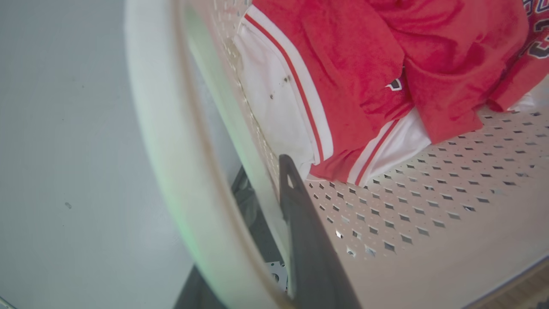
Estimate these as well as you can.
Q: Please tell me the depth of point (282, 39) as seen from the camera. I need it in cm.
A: 16.5
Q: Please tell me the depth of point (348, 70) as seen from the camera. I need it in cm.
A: 16.7
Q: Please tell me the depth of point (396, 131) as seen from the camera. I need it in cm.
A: 19.6
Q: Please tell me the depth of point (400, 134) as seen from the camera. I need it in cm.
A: 19.7
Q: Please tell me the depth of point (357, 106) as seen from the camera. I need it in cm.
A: 17.3
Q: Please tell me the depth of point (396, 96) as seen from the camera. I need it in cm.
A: 18.1
